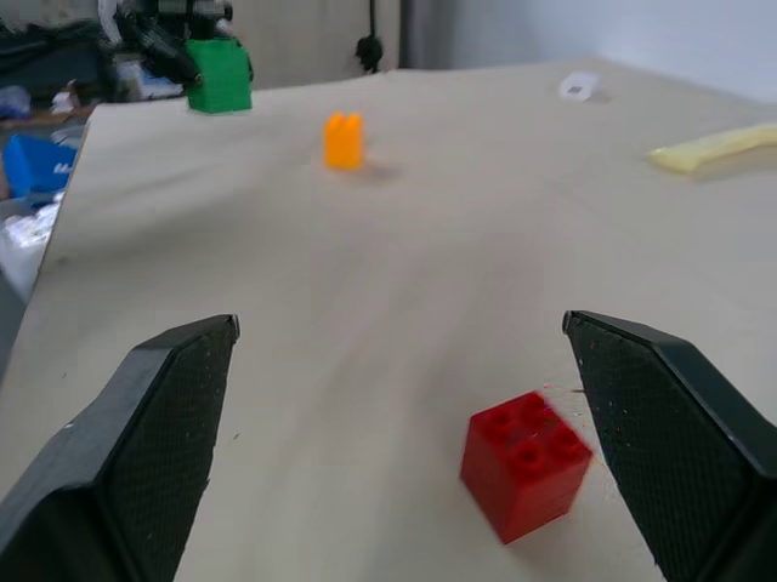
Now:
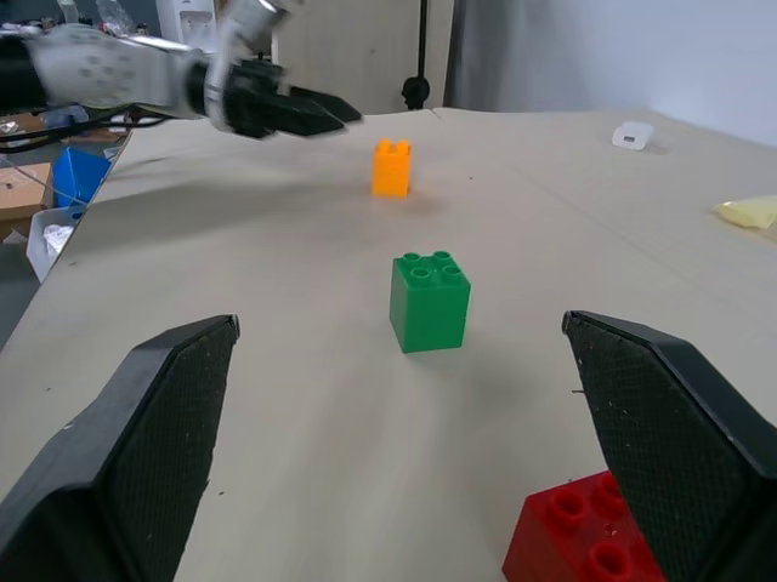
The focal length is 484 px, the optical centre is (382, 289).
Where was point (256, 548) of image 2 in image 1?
[259, 484]
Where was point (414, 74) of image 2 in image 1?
[366, 34]
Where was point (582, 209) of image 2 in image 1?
[529, 165]
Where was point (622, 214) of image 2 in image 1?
[565, 167]
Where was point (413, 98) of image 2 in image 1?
[367, 59]
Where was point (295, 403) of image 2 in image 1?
[279, 366]
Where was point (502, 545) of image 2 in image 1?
[458, 460]
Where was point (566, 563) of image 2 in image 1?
[499, 461]
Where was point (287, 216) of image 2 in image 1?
[253, 196]
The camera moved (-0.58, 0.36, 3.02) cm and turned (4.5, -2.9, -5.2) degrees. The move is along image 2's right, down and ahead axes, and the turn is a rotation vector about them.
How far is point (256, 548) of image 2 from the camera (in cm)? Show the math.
Match in image 1: (259, 484)
Lens distortion: small
Without the rotation = (259, 484) rotated by (-4.5, 2.9, 5.2) degrees = (262, 516)
Shift in y = 516 − 548 = -32 px
Pixels from centre = 516 − 289 = 227 px
Depth = (focal length × move down − pixels from centre × move ahead) ÷ shift = (484 × 0.36 − 227 × 3.02) ÷ (-32) = (174.24 − 685.54) ÷ (-32) = -511.3 ÷ (-32) = 16.0 cm
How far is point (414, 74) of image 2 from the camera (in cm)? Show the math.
Match in image 1: (366, 34)
Lens distortion: small
Without the rotation = (366, 34) rotated by (-4.5, 2.9, 5.2) degrees = (411, 81)
Shift in y = 81 − 74 = 7 px, too small to triangulate
Depth ≈ 113.9 cm
